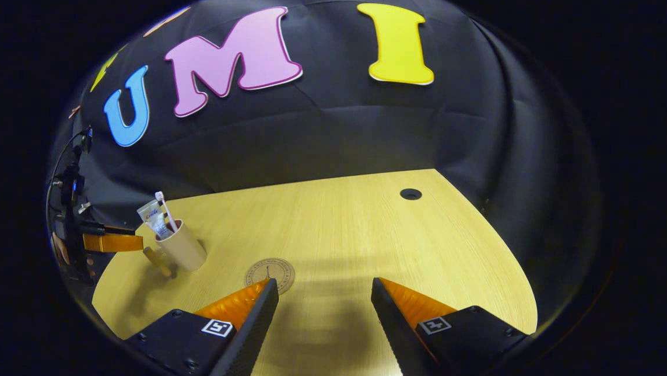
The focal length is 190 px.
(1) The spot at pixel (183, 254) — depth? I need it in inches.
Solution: ~9.9in.
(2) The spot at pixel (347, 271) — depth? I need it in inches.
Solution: ~10.5in.
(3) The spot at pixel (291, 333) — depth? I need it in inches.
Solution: ~6.7in.
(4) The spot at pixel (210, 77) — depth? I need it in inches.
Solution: ~12.1in.
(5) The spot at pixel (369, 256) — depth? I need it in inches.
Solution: ~11.4in.
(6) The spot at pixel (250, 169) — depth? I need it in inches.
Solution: ~20.7in.
